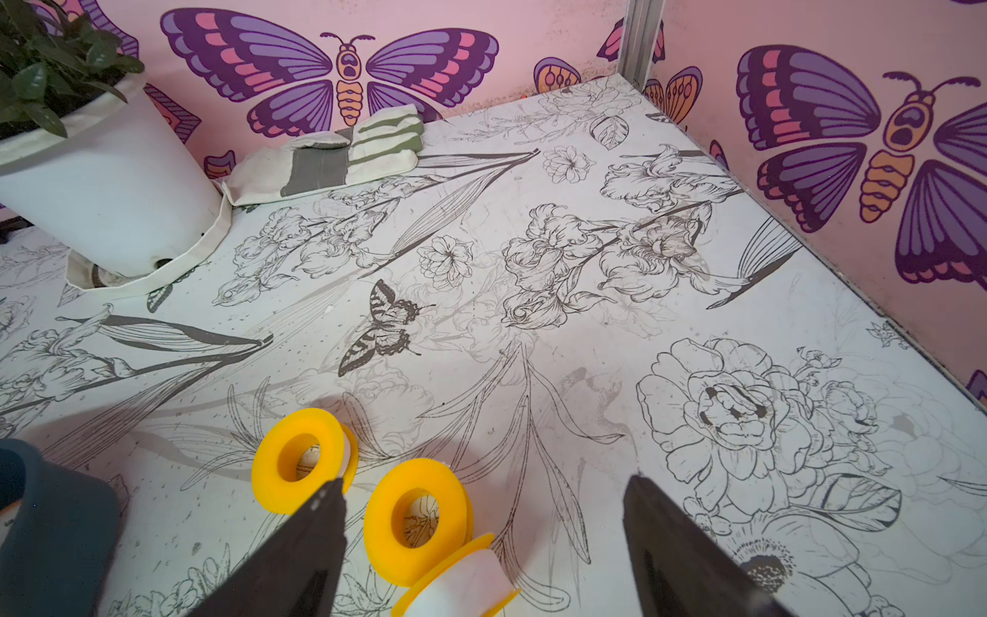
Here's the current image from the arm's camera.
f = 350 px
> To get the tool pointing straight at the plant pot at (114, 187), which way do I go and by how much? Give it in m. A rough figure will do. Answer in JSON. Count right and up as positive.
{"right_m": -0.33, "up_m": 0.04}
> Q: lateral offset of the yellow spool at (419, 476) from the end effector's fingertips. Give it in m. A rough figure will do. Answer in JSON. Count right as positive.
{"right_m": -0.04}
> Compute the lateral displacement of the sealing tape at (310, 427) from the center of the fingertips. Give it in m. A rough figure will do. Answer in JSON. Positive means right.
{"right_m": -0.12}
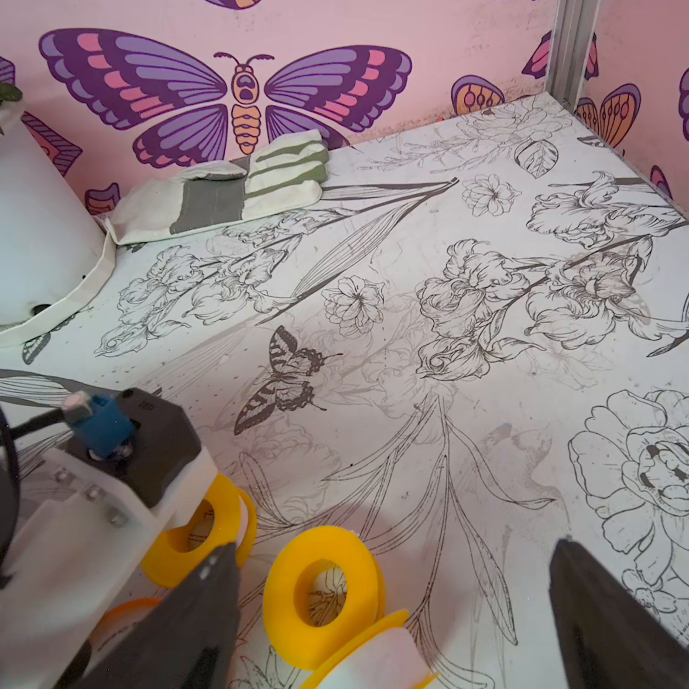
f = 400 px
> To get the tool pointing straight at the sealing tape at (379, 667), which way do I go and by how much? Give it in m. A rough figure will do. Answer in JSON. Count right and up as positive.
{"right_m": -0.01, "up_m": -0.09}
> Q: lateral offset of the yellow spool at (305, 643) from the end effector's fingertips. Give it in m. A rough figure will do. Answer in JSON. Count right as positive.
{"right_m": -0.04}
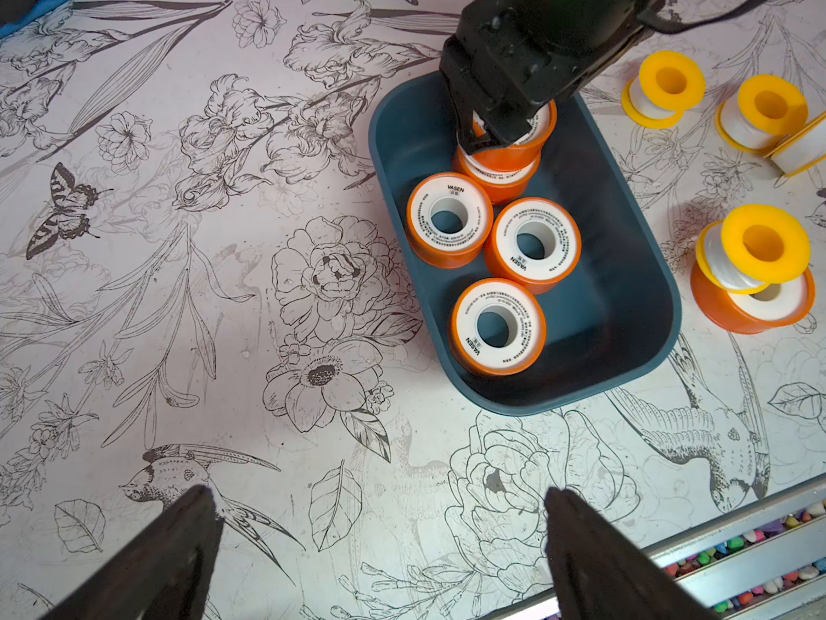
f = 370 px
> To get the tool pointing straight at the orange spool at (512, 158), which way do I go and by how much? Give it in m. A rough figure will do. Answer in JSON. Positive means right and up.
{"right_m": 0.10, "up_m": 0.05}
